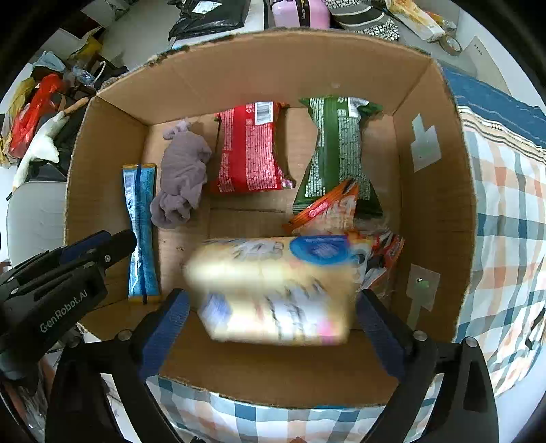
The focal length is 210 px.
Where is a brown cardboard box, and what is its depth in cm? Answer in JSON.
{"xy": [207, 79], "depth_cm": 16.2}
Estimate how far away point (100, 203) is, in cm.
19.4
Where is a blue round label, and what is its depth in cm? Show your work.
Location: (321, 249)
Opposite edges: (290, 250), (349, 250)
Span in pixels = 349 - 290 = 59 px
True span ≈ 3.6 cm
Depth = focal length * true span / span in pixels = 210 * 3.6 / 59 = 12.8 cm
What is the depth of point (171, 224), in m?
0.206
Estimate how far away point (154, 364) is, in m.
0.064
